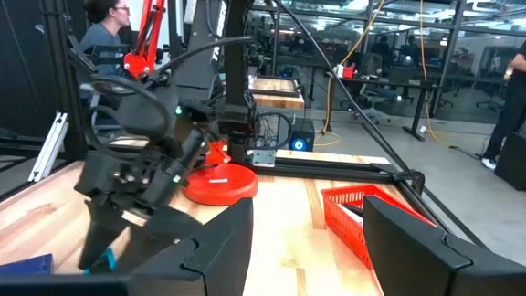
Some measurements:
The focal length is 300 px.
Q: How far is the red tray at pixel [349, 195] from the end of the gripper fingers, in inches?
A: About 16.8 inches
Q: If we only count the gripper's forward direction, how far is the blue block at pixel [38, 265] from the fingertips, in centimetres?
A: About 18.1 centimetres
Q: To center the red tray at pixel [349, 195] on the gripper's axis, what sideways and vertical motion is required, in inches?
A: Right: 3.9 inches, down: 7.1 inches
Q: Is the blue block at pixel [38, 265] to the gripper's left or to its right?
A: Left
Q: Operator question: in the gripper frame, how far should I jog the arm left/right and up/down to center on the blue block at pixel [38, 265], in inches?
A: Left: 11.7 inches, down: 6.9 inches
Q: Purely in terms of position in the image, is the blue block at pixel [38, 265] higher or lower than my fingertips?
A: Lower
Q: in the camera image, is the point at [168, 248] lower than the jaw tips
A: Yes
